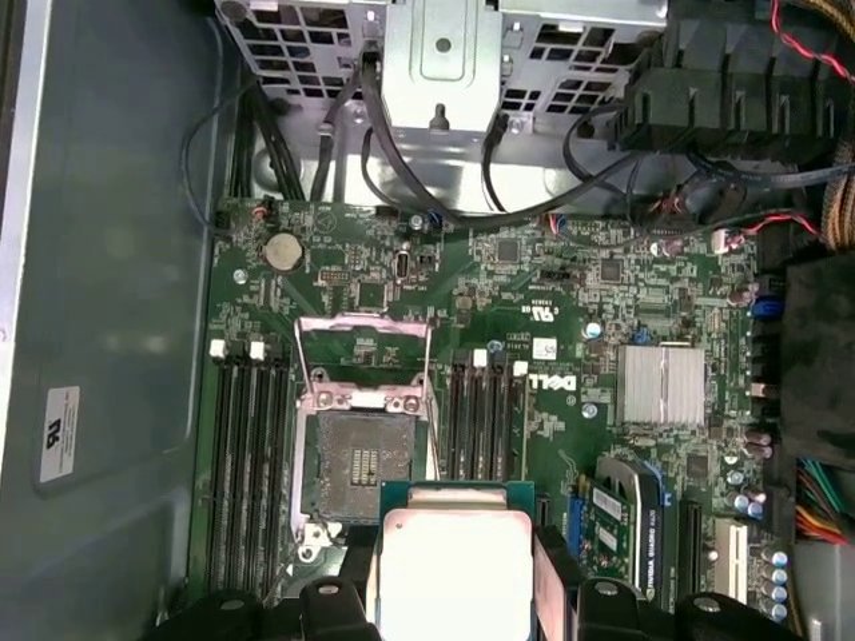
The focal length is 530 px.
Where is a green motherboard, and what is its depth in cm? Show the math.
Pixel: (553, 327)
Opposite edges: (200, 398), (747, 409)
Size in pixels = sqrt((747 - 200)^2 + (409 - 398)^2) = 547 px
Physical size ≈ 29.9 cm
Distance from the camera = focal length * physical size / size in pixels = 530 * 29.9 / 547 = 29.0 cm
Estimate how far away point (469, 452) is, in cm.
28.3
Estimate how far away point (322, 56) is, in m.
0.262
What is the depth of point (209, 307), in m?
0.287
